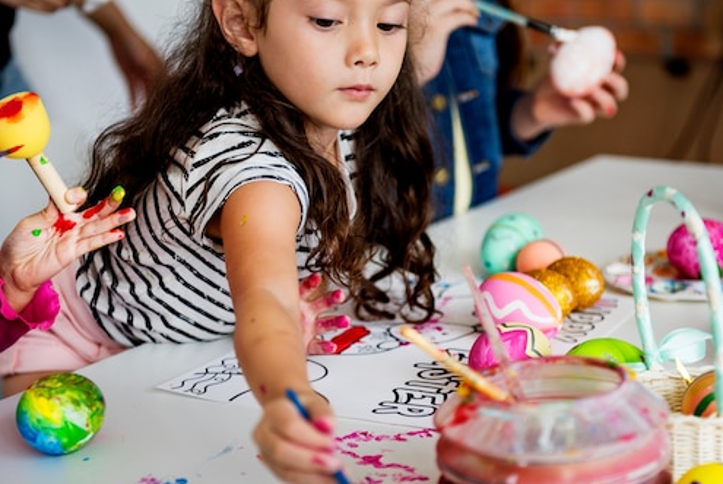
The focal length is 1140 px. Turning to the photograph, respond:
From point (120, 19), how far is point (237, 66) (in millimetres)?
1048

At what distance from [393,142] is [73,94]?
1699 millimetres

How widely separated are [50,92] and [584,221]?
1.62m

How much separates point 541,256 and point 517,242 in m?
0.05

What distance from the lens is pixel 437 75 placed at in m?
2.05

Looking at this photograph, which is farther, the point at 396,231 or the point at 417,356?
the point at 396,231

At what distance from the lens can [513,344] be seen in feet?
3.56

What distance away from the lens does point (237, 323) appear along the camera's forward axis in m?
0.90

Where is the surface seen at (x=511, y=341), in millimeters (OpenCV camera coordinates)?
(143, 95, 1087)

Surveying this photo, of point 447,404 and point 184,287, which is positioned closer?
point 447,404

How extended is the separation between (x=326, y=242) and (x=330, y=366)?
0.45 ft

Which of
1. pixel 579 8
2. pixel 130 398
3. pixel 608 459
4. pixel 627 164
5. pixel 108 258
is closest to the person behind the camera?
pixel 608 459

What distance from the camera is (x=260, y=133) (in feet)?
3.86

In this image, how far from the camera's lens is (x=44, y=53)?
284 centimetres

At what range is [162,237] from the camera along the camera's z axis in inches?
51.1

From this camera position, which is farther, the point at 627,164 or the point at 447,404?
the point at 627,164

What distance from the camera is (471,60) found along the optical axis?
2101mm

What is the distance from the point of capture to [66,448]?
3.19ft

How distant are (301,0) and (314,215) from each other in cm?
22

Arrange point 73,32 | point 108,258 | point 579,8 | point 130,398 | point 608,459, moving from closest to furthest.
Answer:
point 608,459, point 130,398, point 108,258, point 73,32, point 579,8

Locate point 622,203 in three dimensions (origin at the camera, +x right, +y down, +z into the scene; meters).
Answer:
(0.41, -0.06, 1.80)

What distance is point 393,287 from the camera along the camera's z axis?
147 centimetres

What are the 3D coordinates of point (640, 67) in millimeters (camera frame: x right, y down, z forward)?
(891, -555, 3653)
